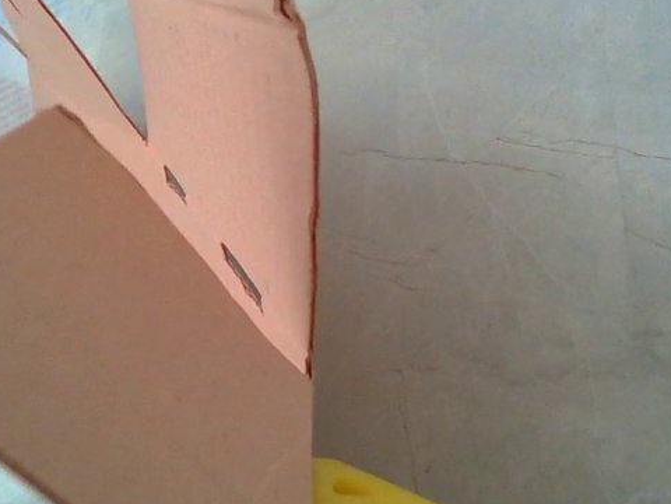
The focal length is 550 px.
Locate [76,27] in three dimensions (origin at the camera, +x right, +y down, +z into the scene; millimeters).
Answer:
(-187, -162, 389)

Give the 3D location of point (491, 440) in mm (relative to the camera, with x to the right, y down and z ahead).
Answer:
(38, 46, 135)

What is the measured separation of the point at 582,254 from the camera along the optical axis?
0.128 metres

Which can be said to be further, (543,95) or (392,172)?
(392,172)

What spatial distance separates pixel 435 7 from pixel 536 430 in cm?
12.0

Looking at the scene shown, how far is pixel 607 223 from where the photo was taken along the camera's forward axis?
0.411 ft

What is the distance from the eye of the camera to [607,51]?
131 mm

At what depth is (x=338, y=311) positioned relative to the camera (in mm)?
175

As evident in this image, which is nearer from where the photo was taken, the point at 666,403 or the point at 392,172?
the point at 666,403

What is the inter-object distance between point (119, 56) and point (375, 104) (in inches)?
8.56

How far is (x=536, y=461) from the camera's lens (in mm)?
127

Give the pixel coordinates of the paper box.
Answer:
[132,367]

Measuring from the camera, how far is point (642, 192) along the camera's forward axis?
12.2cm

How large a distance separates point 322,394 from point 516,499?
0.219 ft

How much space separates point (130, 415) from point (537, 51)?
5.21 inches

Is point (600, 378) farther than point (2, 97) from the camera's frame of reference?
No

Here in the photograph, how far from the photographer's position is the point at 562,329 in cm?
12.8

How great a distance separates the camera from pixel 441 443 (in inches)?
5.68
